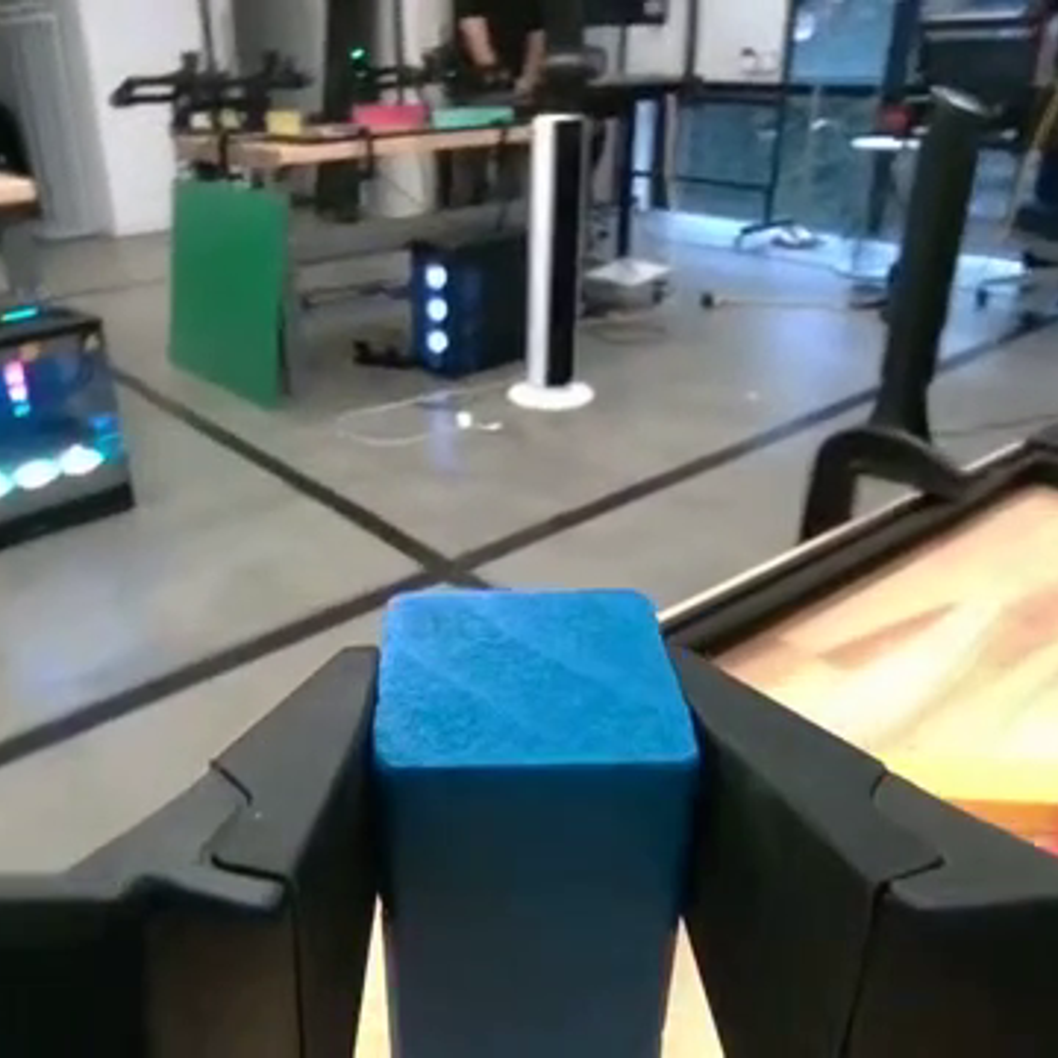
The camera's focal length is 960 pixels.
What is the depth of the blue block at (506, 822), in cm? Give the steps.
Actual size ~ 2.8 cm
Edges: (380, 822), (689, 822)
Size in the image = 689 - 380 = 309 px
Distance from the camera = focal length * actual size / size in the image = 960 * 2.8 / 309 = 8.7 cm
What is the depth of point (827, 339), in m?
3.879
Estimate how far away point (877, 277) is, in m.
4.700
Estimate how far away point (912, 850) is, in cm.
6.3
